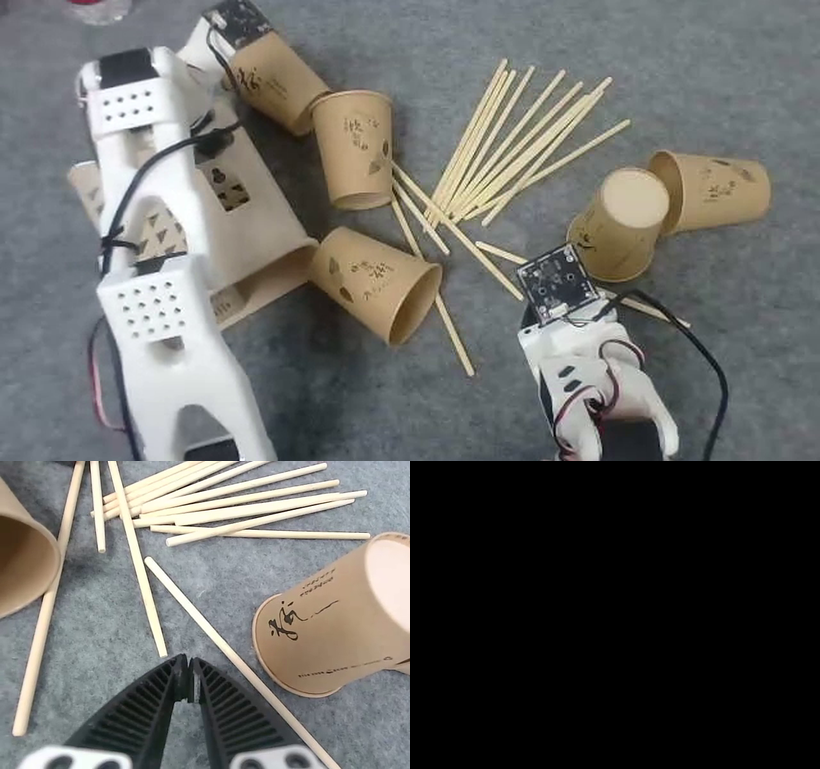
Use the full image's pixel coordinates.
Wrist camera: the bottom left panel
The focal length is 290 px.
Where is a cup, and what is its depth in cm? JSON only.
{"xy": [333, 628], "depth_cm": 12.9}
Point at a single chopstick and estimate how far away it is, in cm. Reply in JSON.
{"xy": [218, 644], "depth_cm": 17.6}
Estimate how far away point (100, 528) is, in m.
0.18
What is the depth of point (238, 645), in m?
0.18
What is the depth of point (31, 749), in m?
0.14
